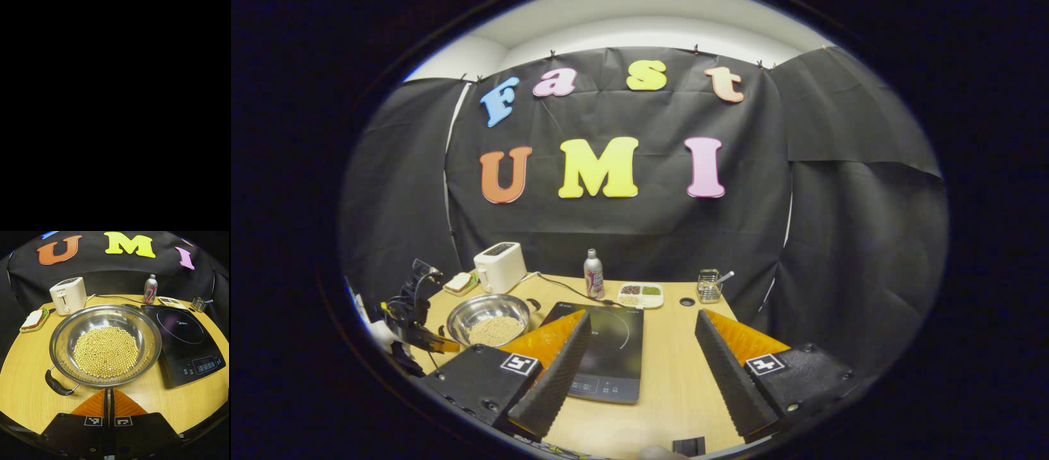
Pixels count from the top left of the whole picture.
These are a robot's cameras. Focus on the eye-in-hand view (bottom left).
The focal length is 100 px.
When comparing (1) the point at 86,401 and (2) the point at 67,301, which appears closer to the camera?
(1) the point at 86,401

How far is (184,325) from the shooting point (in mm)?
288

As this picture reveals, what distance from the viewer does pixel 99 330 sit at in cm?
30.3

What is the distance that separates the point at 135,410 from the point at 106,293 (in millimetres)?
708

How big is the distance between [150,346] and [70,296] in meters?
0.352

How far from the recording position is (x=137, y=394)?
0.195 m

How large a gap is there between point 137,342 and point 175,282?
73.8 centimetres

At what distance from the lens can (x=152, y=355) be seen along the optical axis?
0.203 meters

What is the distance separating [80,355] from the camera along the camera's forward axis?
9.91 inches

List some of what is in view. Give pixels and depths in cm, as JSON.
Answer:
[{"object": "induction cooktop", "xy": [185, 342], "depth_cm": 24.0}, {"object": "pot", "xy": [105, 343], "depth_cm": 27.6}]

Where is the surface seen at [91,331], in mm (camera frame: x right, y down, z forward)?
(-71, -48, 300)

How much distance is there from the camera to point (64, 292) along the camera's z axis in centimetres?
30.5

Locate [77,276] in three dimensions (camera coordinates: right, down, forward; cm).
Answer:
(-22.9, -49.6, 47.0)

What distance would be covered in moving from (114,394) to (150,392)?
0.117 m

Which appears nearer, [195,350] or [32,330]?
[195,350]

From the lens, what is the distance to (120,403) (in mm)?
100

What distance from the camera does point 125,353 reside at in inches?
10.11

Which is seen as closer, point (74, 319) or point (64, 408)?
point (64, 408)
